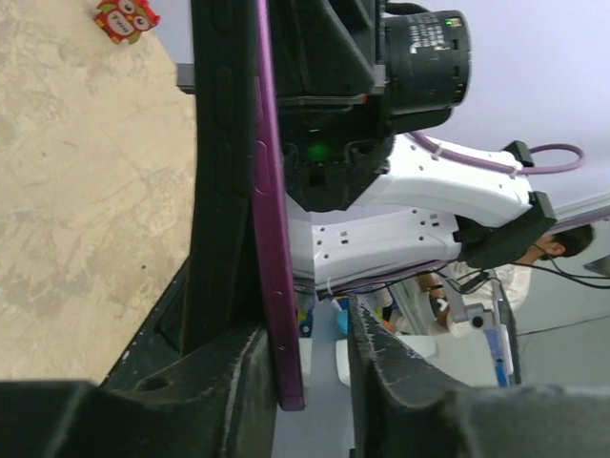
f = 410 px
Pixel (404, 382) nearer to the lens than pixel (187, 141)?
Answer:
Yes.
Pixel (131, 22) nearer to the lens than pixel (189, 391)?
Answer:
No.
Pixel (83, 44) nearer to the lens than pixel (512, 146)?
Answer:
No.
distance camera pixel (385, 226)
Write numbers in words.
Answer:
Forty-six centimetres.
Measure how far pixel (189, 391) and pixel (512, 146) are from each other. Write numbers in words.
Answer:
Forty-one centimetres.
